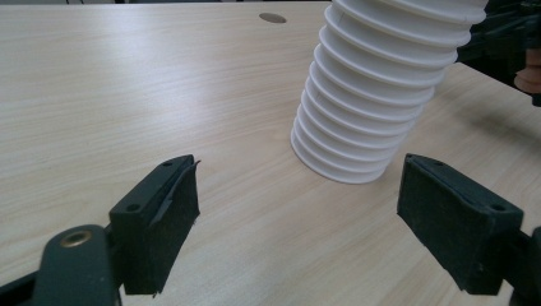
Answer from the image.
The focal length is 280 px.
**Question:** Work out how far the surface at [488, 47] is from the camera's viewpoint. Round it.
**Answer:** 29 cm

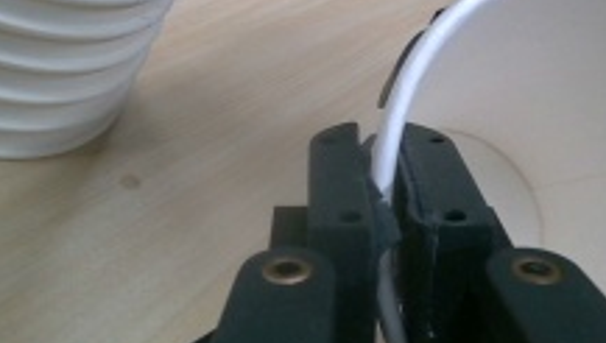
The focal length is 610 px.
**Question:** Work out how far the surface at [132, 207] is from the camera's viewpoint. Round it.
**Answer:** 20 cm

